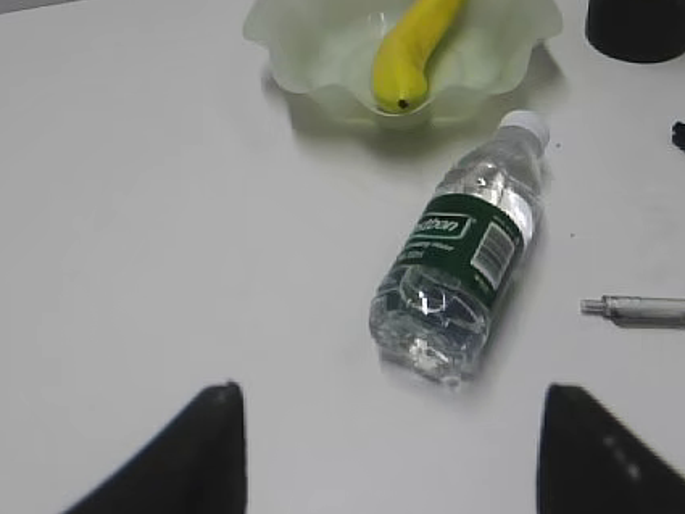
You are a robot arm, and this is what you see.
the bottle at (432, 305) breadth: 55 mm
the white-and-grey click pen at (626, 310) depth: 417 mm
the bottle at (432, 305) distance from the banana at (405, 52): 203 mm
